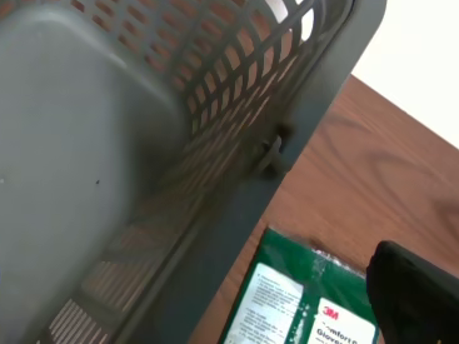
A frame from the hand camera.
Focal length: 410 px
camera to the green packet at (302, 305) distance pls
roughly 40.0 cm

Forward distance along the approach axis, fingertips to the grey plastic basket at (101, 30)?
roughly 37.7 cm

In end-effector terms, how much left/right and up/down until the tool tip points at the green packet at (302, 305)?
right by 11.7 cm and down by 27.0 cm

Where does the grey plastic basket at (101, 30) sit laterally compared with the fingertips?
left by 9.2 cm

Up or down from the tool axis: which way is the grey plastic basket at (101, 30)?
down

